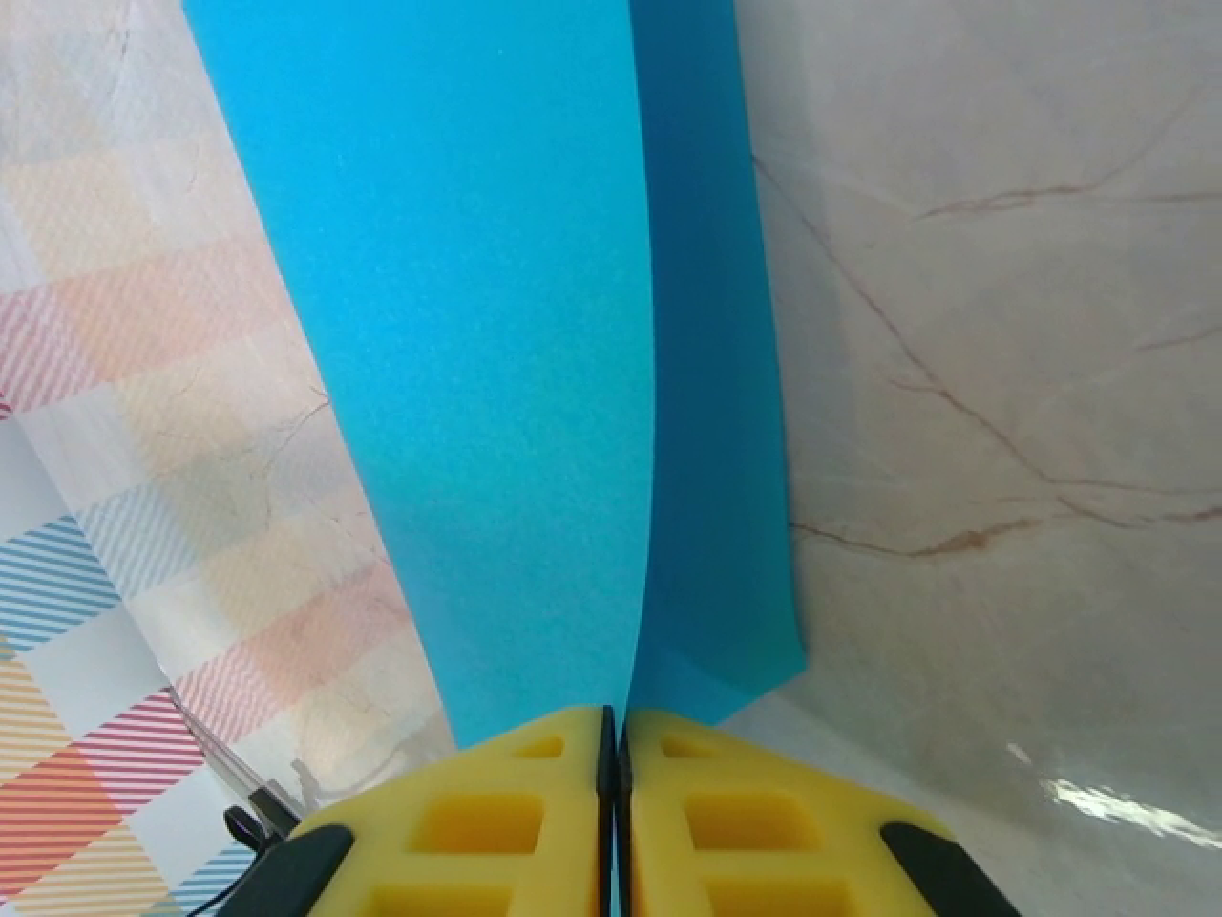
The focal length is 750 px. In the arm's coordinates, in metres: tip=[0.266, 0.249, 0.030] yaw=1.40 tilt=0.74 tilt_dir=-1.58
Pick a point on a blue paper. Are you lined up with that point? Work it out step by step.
Blue paper: pixel (440, 151)
Where the gripper would land if lowered vertically: (711, 651)
Offset right in the image ≈ -0.040 m
Offset up in the image ≈ 0.062 m
Image right, in the arm's axes = (cos(yaw), sin(yaw)) = (cos(1.40), sin(1.40)) = (0.170, 0.985)
Image up, in the arm's axes = (-sin(yaw), cos(yaw)) = (-0.985, 0.170)
Move = offset right × image right + offset up × image up = -0.040 × (0.170, 0.985) + 0.062 × (-0.985, 0.170) = (-0.068, -0.029) m
New position = tip + move = (0.266, 0.249) + (-0.068, -0.029) = (0.198, 0.220) m
Distance to move = √((-0.068)² + (-0.029)²) = 0.074 m
Lined up (within 0.02 m)? 0.074 ≥ 0.02, so no
